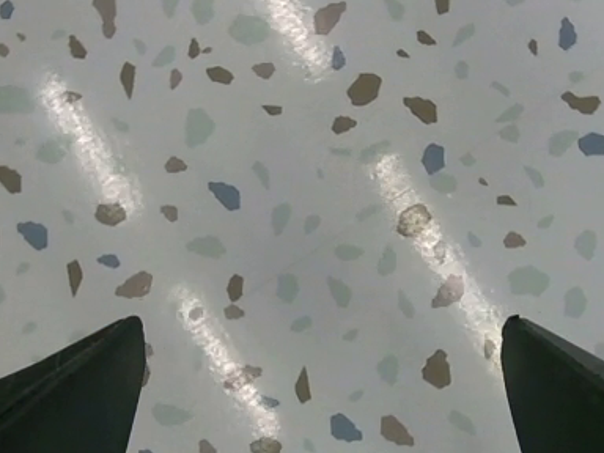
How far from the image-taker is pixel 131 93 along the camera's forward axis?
325mm

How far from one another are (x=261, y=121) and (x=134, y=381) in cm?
20.1

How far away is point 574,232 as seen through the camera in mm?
309

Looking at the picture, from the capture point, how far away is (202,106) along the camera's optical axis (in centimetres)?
32.3

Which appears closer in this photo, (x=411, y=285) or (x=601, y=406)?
(x=601, y=406)

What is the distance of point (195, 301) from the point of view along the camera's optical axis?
321 millimetres

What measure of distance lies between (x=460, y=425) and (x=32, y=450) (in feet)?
0.851

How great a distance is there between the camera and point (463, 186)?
1.027 ft

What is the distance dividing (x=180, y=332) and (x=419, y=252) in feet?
0.426

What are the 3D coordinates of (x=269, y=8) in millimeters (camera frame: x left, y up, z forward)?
(16, 110, 321)

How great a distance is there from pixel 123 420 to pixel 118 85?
23.0 cm

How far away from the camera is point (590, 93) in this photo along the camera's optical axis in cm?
30.9

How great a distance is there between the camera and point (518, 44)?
31.2cm

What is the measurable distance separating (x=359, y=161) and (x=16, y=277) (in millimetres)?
189

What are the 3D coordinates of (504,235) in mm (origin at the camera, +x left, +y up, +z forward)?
(-103, -5, 311)

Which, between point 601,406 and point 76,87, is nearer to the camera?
point 601,406

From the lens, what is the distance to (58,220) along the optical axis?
0.326m

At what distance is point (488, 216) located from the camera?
1.023 ft

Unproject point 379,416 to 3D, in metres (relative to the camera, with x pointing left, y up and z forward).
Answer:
(-0.040, -0.098, 0.314)

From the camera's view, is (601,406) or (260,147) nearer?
(601,406)

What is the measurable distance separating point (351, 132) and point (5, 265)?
19.3 centimetres
